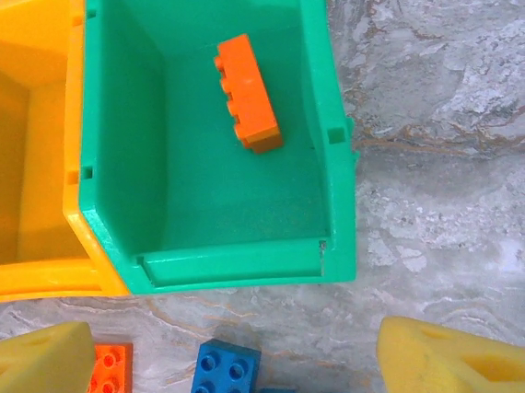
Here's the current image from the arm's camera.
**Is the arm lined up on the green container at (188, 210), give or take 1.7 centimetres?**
no

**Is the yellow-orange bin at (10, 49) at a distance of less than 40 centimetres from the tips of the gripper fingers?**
yes

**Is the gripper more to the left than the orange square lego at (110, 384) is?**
no

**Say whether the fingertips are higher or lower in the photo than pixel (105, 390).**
In the photo, the fingertips appear higher than pixel (105, 390).

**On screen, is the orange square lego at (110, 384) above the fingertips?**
No.

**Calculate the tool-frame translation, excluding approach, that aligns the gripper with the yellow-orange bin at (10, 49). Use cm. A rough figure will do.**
Aligning the claw with the yellow-orange bin at (10, 49) in the end effector's frame takes 15 centimetres left and 6 centimetres up.

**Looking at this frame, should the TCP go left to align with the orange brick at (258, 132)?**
no

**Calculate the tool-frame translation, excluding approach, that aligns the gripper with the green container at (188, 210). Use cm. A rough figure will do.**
To center the green container at (188, 210) on the tool axis, the gripper moves 3 centimetres left and 3 centimetres down.

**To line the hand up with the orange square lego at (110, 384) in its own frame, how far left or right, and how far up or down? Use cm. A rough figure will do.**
To line the gripper up with the orange square lego at (110, 384) in its own frame, it should move 7 centimetres left and 12 centimetres down.

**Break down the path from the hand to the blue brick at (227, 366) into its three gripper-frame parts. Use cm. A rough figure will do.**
In the tool frame, the blue brick at (227, 366) is offset from the fingertips by 0 centimetres left, 9 centimetres down and 7 centimetres forward.

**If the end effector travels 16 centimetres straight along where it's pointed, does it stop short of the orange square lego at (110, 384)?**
no

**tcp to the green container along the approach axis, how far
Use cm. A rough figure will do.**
Depth-wise, along the approach, the green container lies in front of the fingers by 14 centimetres.

